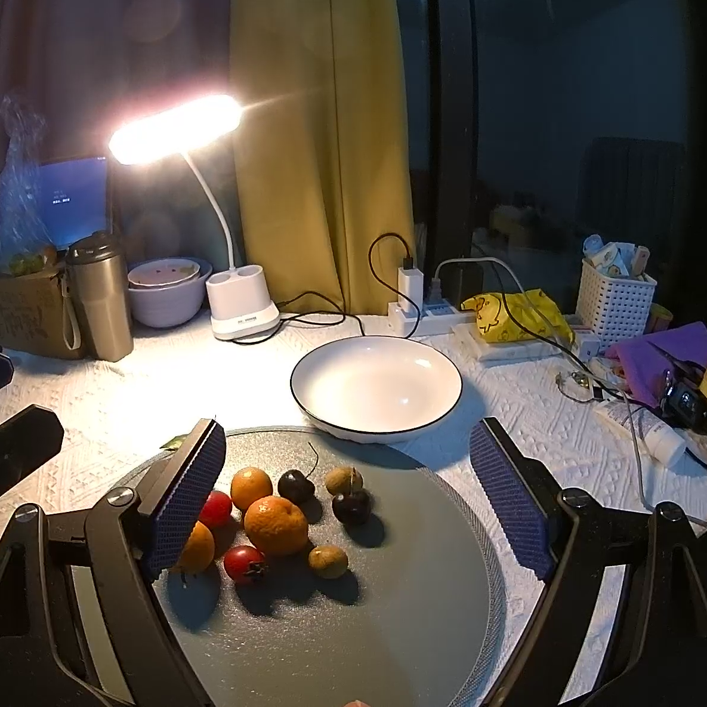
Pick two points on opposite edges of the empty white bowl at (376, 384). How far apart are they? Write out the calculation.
Physical size ≈ 17.4 cm
Edge pixels: (291, 389), (462, 389)
Apparent size = 462 - 291 = 171 px
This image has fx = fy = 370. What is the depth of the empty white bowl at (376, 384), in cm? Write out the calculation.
Depth = focal length * physical size / apparent size = 370 * 17.4 / 171 = 37.6 cm
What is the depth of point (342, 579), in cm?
20.2
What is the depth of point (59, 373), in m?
0.40
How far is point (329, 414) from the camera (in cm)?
36.1
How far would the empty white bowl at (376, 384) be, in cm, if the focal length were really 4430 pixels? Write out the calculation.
Depth = focal length * physical size / apparent size = 4430 * 17.4 / 171 = 450.8 cm
